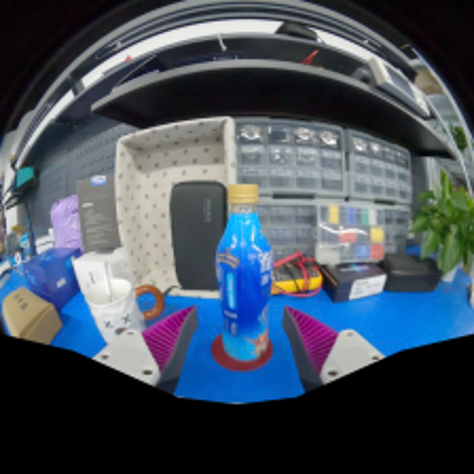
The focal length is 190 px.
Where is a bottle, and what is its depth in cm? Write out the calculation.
Pixel: (244, 286)
Opposite edges: (216, 272), (269, 272)
Apparent size = 269 - 216 = 53 px
Physical size ~ 5.3 cm
Distance from the camera = focal length * physical size / apparent size = 190 * 5.3 / 53 = 19.0 cm
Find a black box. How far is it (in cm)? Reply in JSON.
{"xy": [197, 233], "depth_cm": 34.0}
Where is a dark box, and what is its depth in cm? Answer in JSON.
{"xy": [352, 282], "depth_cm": 30.9}
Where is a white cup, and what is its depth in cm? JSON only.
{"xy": [111, 282], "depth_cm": 24.6}
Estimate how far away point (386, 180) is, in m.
0.379
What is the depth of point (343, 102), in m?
0.293
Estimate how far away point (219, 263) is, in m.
0.183
